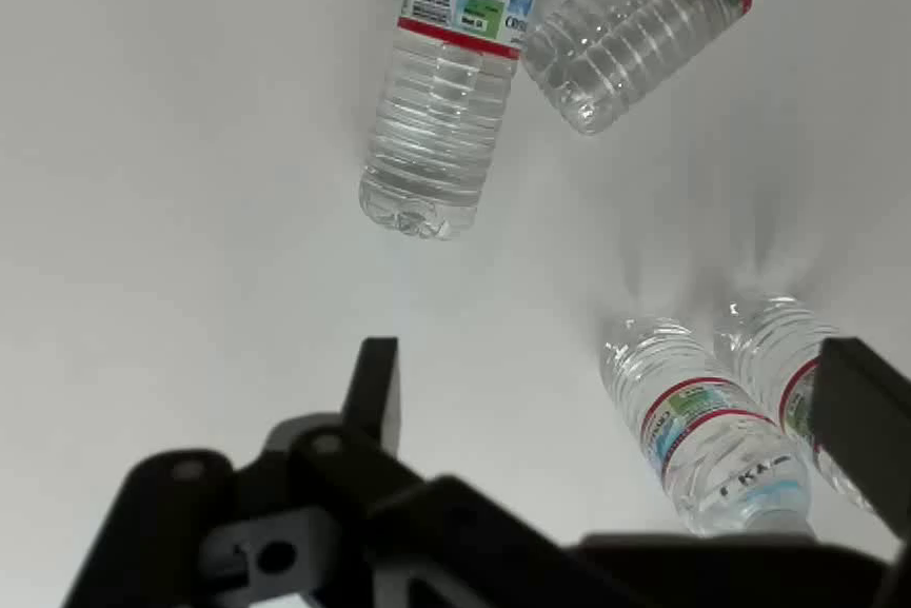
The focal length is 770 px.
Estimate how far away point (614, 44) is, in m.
0.379
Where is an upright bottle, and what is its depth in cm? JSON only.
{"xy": [771, 349], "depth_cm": 44.4}
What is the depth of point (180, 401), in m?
0.491
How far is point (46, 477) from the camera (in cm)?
50.3
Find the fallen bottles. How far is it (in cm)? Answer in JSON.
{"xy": [450, 96], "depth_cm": 37.1}
